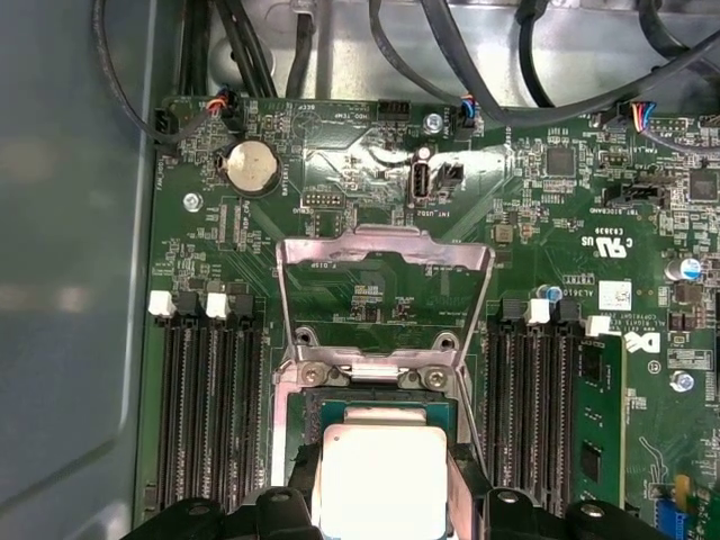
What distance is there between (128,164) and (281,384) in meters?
0.099

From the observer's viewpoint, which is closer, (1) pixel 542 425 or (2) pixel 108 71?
(2) pixel 108 71

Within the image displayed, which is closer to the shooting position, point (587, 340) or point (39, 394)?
point (39, 394)

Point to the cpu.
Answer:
(377, 474)

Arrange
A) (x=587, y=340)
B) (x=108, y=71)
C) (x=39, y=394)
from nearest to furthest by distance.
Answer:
(x=39, y=394) → (x=108, y=71) → (x=587, y=340)

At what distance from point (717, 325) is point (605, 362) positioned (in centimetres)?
6.4

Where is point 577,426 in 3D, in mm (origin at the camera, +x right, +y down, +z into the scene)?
(82, 57, 165)

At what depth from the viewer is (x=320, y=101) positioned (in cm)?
17.9

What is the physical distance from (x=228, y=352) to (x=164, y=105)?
0.335 feet

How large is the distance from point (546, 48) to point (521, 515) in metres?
0.187

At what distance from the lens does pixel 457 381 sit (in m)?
0.170

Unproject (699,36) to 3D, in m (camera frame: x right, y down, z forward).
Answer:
(0.151, -0.106, 0.196)

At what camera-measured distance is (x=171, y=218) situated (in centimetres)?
17.7

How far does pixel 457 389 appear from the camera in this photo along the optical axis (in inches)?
6.71

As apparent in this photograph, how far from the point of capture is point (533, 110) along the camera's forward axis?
17.2cm

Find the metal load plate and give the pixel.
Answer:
(383, 253)

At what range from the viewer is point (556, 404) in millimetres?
168

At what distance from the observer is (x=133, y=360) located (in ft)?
0.551

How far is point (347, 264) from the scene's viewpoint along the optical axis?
17.6cm
